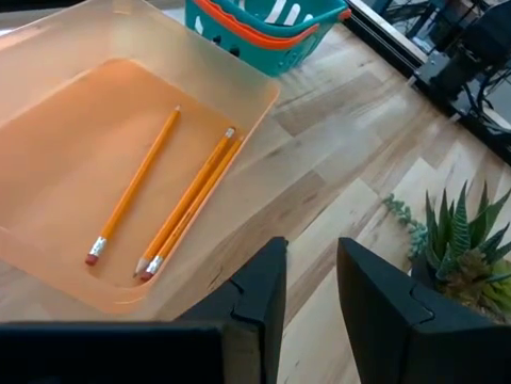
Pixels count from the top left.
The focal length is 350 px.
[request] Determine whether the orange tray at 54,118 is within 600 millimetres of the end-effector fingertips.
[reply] yes
